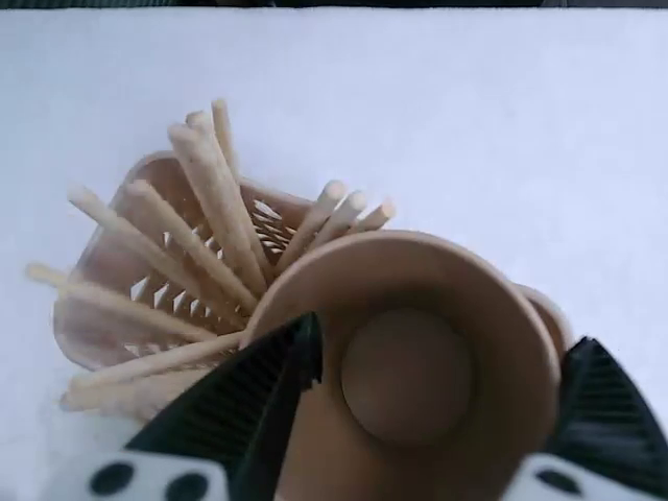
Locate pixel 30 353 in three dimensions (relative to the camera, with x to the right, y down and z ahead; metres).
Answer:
(-0.211, 0.069, 0.318)

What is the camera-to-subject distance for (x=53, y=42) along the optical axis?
1.203 feet

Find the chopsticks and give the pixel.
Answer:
(210,209)

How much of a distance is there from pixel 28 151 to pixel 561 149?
1.232ft

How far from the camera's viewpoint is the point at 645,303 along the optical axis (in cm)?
27.4

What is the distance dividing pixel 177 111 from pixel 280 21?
99 mm

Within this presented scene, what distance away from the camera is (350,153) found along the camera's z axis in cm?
31.6

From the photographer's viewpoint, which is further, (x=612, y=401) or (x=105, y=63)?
(x=105, y=63)

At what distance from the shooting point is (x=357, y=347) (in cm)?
20.2

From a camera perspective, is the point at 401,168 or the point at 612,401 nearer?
the point at 612,401

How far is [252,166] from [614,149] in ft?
0.767

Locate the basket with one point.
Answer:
(116, 262)

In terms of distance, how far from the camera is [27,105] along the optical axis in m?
0.358

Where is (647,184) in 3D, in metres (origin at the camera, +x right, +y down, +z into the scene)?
(0.186, -0.041, 0.289)

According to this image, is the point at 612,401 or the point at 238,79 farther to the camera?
the point at 238,79

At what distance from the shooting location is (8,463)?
304 mm

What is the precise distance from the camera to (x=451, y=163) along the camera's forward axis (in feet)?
1.004

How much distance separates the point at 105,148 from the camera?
341mm

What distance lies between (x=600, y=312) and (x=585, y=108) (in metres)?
0.131

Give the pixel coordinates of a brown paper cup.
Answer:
[407, 377]
